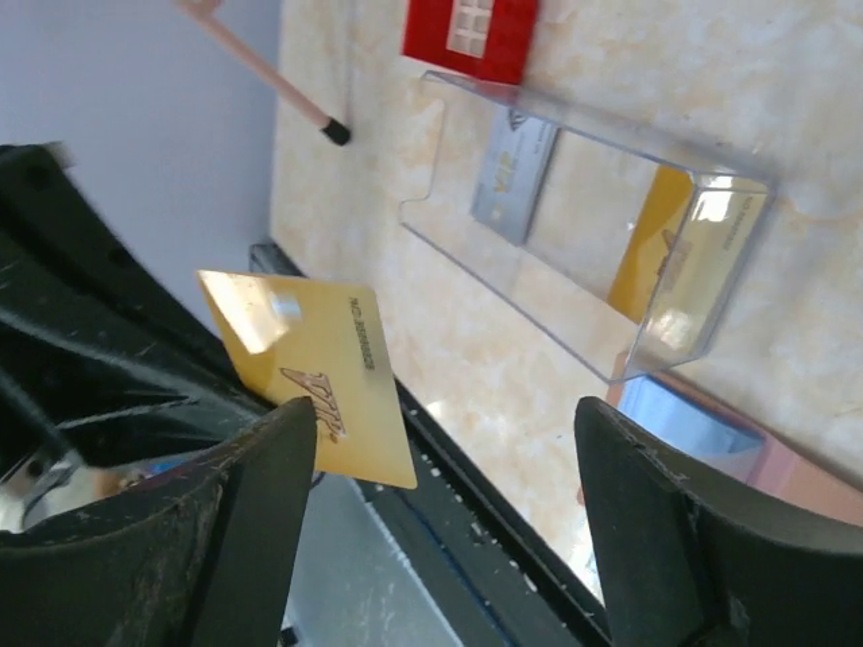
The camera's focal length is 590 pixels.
Report the longest visible dimension of the grey card near column 511, row 175. In centimeters, please. Just the number. -> 7.7
Not the pixel distance, the real one: how far is the small red tray near column 471, row 34 from the grey card near column 511, row 175? In centimeters, please. Just the number. -> 9.3
